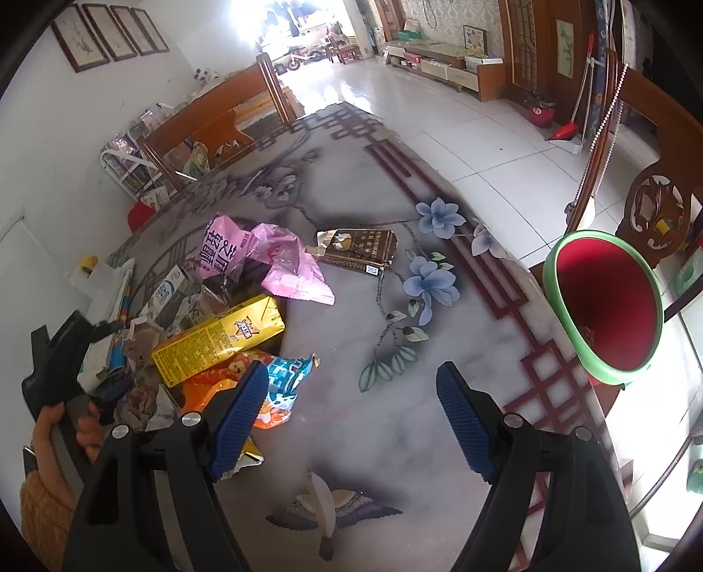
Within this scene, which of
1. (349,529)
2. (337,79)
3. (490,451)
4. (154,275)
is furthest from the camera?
(337,79)

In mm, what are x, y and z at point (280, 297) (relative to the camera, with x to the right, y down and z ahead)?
(-85, 1, 313)

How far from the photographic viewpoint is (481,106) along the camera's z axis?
1.683 m

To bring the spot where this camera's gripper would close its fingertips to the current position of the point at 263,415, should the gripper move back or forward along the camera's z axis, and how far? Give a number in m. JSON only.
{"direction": "forward", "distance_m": 0.078}

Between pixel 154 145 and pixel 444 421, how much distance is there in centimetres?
86.0

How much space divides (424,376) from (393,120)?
7.347ft

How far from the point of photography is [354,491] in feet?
0.631

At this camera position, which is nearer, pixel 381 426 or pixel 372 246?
pixel 381 426

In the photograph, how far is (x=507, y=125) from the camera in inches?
58.29

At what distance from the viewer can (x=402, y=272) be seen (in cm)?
28.0

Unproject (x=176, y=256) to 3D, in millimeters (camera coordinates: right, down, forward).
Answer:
(-342, -79, 443)

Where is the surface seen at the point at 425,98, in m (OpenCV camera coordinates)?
(0.680, -1.829, 1.943)

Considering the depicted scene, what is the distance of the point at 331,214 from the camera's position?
354 millimetres

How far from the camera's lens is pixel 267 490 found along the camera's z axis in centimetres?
21.0

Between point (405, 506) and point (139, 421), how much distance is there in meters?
0.336

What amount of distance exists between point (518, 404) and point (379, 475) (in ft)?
0.440

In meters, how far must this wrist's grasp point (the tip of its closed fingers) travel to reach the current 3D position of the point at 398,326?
0.132

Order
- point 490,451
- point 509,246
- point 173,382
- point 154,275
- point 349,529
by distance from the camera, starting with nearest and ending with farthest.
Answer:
1. point 490,451
2. point 349,529
3. point 173,382
4. point 154,275
5. point 509,246

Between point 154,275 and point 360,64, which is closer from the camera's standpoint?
point 154,275

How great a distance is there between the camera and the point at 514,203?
115.8 centimetres

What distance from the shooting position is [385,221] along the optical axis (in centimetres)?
32.0

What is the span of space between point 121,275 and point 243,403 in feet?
2.026

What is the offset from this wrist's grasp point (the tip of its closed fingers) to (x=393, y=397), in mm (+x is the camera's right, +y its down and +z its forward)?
(35, 52, 95)

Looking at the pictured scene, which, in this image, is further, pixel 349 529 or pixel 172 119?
pixel 172 119

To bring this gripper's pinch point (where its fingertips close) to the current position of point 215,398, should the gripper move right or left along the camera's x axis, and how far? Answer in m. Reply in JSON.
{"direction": "left", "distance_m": 0.049}

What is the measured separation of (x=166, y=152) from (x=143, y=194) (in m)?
0.477

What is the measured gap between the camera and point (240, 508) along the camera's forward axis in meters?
0.204
